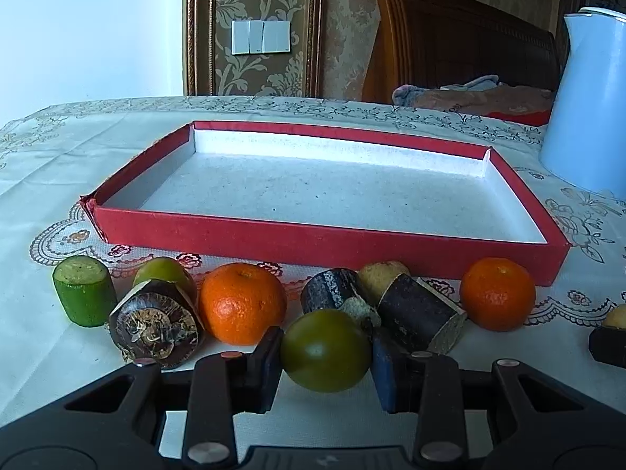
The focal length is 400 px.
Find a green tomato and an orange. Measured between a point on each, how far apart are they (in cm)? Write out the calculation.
Green tomato: pixel (325, 353), depth: about 13.3 cm
Orange: pixel (240, 298), depth: about 17.4 cm
Gap across the image: about 4.0 cm
Depth gap = 17.4 - 13.3 = 4.1 cm
Total distance = sqrt(gap across the image^2 + depth gap^2) = sqrt(4.0^2 + 4.1^2) = 5.7 cm
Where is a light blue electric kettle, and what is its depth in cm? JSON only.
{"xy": [602, 132], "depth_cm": 38.3}
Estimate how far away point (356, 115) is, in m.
0.586
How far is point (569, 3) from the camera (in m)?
2.124
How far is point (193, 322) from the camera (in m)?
0.165
